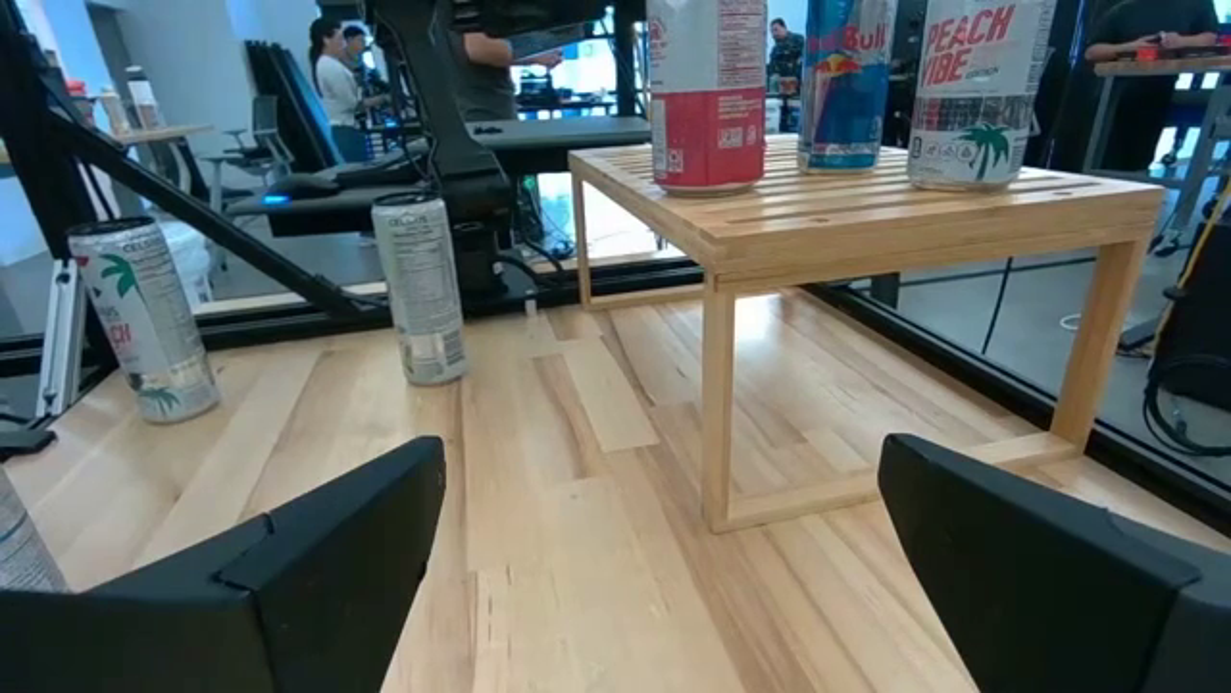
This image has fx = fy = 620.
Q: Someone named the side of the red-and-white can located at (706,31) that the slim silver can located at (408,214) is on and got it wrong. Which side did they name, left or right?
A: right
Q: If the photo were rotated 90 degrees clockwise, which would be further right: the red-and-white can located at (706,31) or the slim silver can located at (408,214)?
A: the red-and-white can
Q: After releasing the red-and-white can located at (706,31), which way in the camera image should the wrist move to get to the slim silver can located at (408,214), right or left?
A: left
